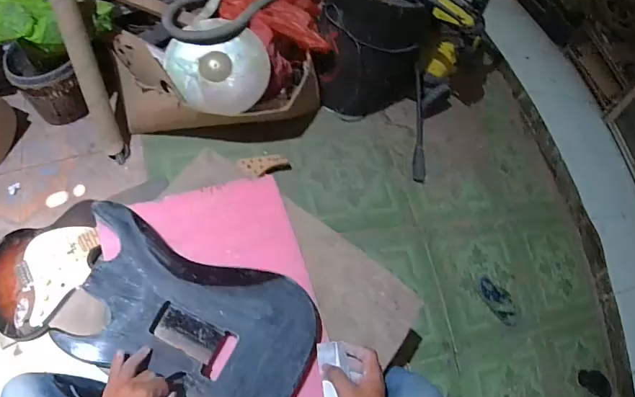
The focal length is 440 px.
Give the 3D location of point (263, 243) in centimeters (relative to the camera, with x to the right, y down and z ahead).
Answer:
(-9.6, 8.0, 77.2)

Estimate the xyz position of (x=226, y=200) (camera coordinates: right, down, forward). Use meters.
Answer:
(-0.162, 0.004, 0.789)

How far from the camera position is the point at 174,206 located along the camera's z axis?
0.762 metres

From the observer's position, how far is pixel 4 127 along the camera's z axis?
1.103 meters

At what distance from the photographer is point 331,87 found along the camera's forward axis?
1.443 metres

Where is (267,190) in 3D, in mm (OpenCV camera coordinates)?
(-91, -13, 818)

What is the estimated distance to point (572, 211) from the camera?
5.090ft

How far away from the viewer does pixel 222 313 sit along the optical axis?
0.649m

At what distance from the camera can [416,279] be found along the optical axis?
1265 millimetres

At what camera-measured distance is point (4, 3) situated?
2.846 ft

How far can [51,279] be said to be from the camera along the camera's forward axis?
3.145 feet

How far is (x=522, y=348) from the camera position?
4.213ft
